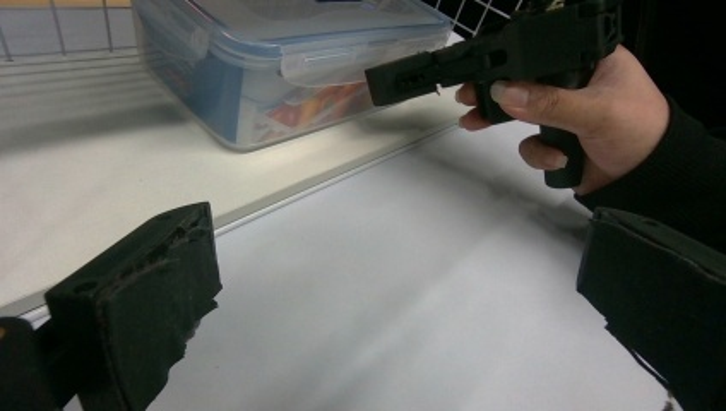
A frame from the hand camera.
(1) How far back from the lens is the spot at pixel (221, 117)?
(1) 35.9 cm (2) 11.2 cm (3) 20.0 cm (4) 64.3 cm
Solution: 3
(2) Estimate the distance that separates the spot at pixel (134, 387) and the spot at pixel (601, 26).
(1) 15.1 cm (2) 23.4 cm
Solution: 2
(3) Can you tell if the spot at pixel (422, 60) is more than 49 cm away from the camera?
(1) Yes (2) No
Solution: 2
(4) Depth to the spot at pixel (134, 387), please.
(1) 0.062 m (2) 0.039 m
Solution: 1
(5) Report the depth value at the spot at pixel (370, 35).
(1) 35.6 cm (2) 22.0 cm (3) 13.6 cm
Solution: 2
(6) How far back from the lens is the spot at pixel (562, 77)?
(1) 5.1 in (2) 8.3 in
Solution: 2
